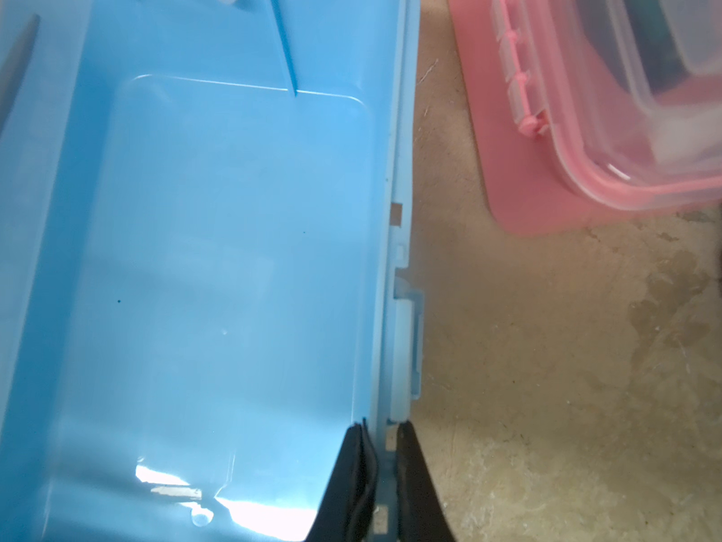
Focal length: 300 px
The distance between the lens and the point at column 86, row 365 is 14.4 cm.
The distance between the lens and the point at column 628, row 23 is 9.3 cm.
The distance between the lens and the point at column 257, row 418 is 14.4 cm.
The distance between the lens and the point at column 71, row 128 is 13.7 cm.
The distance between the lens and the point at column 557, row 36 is 10.5 cm.
